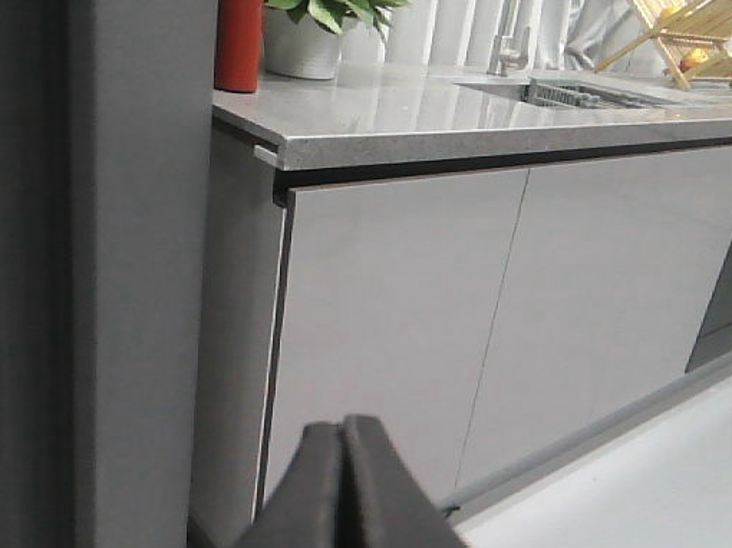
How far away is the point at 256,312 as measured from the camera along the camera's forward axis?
0.92 metres

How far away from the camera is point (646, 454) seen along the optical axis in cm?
188.1

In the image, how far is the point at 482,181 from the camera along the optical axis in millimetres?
1034

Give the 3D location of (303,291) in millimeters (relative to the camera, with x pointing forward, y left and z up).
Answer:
(886, 79, -23)

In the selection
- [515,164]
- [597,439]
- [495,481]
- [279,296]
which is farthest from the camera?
[597,439]

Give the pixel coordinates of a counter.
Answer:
(454, 102)

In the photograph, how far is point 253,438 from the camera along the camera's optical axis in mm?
977

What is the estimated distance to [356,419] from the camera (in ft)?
0.37

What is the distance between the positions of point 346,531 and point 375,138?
802mm

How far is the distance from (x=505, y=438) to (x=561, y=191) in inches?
20.24

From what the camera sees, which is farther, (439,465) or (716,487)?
(716,487)

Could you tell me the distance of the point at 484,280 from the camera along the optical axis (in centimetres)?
113.7

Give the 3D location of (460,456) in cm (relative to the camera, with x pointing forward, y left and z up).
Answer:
(131.8, -17.5, -34.1)

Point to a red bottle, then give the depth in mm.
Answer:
[241,16], 936 mm

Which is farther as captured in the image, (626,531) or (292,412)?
(626,531)

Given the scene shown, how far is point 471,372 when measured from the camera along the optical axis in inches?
48.19

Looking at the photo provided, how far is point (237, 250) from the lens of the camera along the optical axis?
925 millimetres

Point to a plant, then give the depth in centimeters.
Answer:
(317, 2), 107.3 centimeters

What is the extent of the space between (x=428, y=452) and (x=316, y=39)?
0.74 metres

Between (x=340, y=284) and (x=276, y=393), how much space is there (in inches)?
6.58
